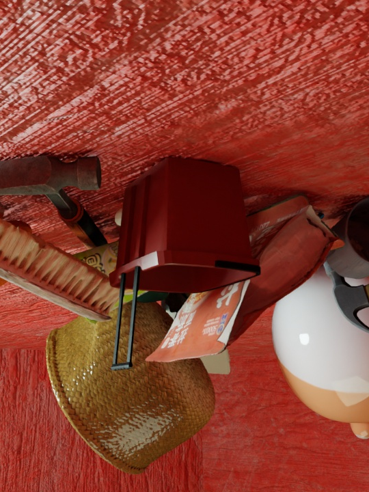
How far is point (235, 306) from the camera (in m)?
0.685
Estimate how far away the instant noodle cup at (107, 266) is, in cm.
80.8
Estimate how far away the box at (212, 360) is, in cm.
127.1
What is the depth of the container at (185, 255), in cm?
64.0
